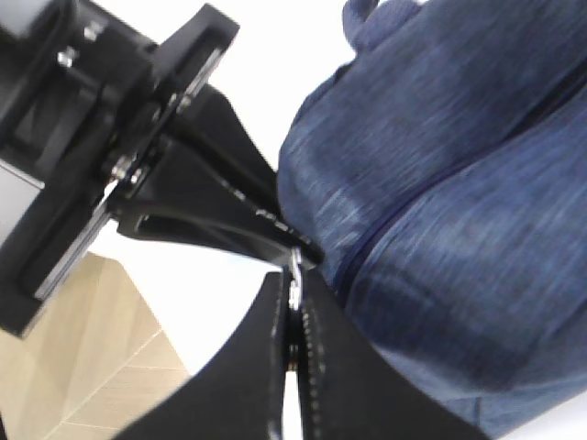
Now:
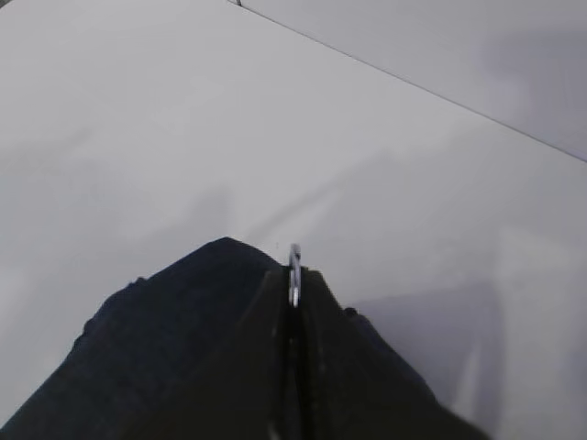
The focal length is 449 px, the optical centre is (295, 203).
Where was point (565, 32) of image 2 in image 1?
out of view
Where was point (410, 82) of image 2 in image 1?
out of view
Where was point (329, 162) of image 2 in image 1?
out of view
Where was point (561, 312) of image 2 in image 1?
out of view
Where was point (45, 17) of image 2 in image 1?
out of view
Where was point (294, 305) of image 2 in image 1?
on the gripper
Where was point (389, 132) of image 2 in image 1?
out of view
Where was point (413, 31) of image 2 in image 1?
out of view
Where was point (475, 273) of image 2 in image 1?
out of view
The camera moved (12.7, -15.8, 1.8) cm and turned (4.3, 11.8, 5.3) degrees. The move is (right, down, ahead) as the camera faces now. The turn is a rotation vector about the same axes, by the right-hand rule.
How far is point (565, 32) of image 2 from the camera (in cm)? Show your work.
Match in image 1: out of view, so can't triangulate
Estimated depth ≈ 29.5 cm
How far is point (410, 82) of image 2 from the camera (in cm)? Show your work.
Match in image 1: out of view, so can't triangulate
Estimated depth ≈ 43.3 cm
